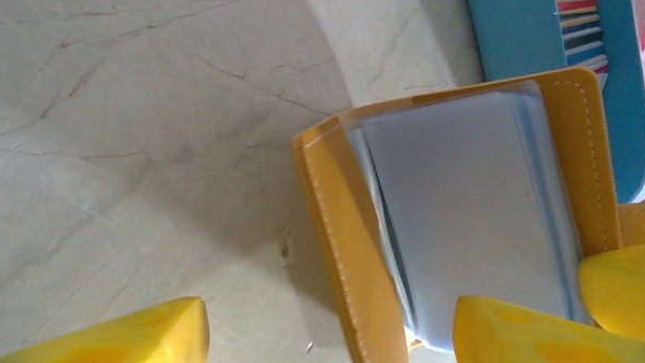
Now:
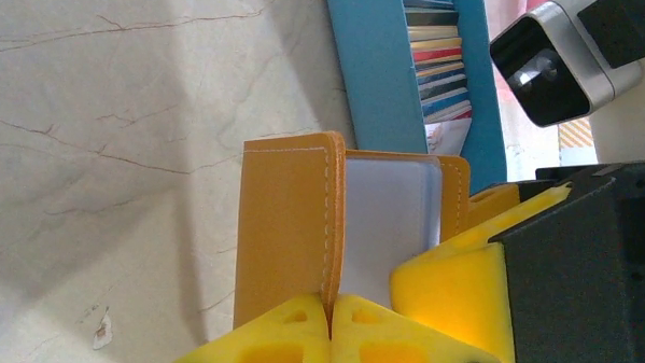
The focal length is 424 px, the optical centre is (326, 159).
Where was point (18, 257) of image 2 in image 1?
[227, 181]
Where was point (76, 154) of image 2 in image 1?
[264, 97]
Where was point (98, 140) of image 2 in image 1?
[279, 86]
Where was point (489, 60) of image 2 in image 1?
[628, 9]
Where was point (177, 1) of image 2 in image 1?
out of view
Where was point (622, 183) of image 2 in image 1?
moved
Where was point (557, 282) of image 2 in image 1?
out of view
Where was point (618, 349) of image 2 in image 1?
out of view
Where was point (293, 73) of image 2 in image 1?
[430, 29]
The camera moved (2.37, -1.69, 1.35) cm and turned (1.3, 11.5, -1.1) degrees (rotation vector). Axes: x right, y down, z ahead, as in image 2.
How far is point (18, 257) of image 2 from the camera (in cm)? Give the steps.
Match in image 1: (227, 181)
Lens distortion: small
With the camera's turn undone = (227, 181) rotated by (-1.3, -11.5, 1.1) degrees = (131, 190)
Disparity in x = 131 - 18 = 113 px
Pixels from centre = 131 - 326 = -195 px
Depth = (focal length * move right - pixels from centre * move ahead) / disparity = (424 * 2.37 - (-195) * 1.35) / 113 = (1004.88 - (-263.25)) / 113 = 1268.13 / 113 = 11.2 cm
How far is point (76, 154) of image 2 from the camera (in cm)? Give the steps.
Match in image 1: (264, 97)
Lens distortion: small
With the camera's turn undone = (264, 97) rotated by (-1.3, -11.5, 1.1) degrees = (175, 102)
Disparity in x = 175 - 76 = 99 px
Pixels from centre = 175 - 326 = -151 px
Depth = (focal length * move right - pixels from centre * move ahead) / disparity = (424 * 2.37 - (-151) * 1.35) / 99 = (1004.88 - (-203.85)) / 99 = 1208.73 / 99 = 12.2 cm
